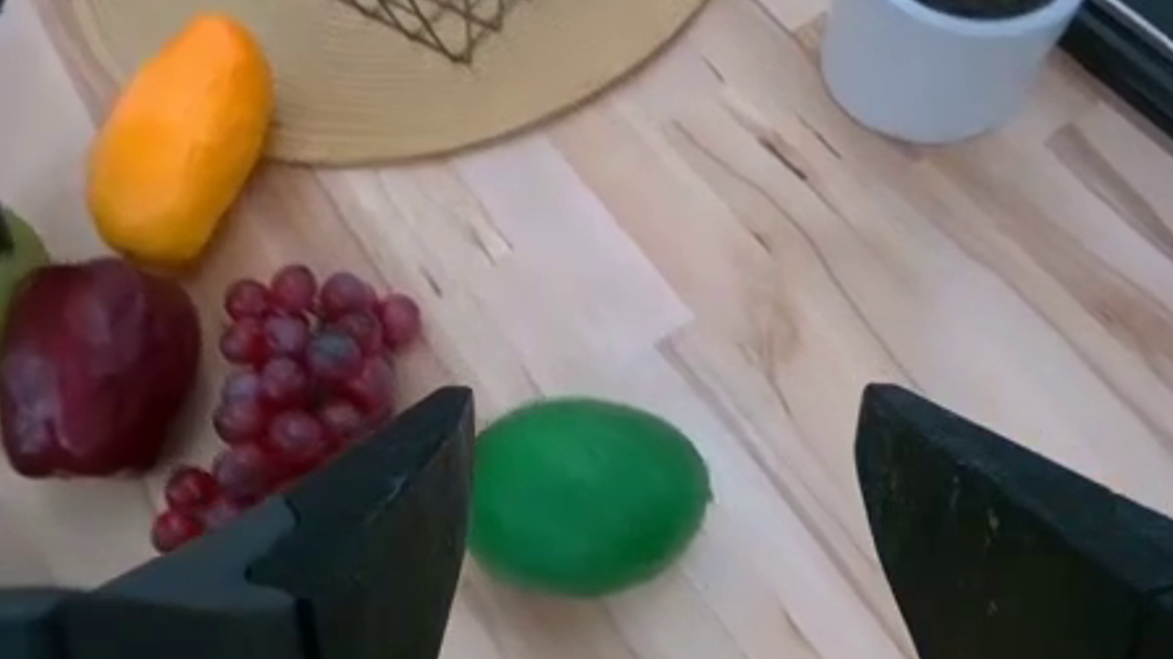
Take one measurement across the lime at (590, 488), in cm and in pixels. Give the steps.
Real size ≈ 6.2 cm
Edge pixels: (582, 595), (598, 399)
Size in pixels = √((598 − 582)² + (595 − 399)²) = 197 px
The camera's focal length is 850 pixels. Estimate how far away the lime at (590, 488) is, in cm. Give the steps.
Distance from the camera = focal length × real size / size in pixels = 850 × 6.2 / 197 = 26.8 cm
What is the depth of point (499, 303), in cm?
36.2
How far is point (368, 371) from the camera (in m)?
0.313
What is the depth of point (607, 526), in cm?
26.4
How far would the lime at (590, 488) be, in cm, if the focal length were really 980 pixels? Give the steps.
Distance from the camera = focal length × real size / size in pixels = 980 × 6.2 / 197 = 30.8 cm
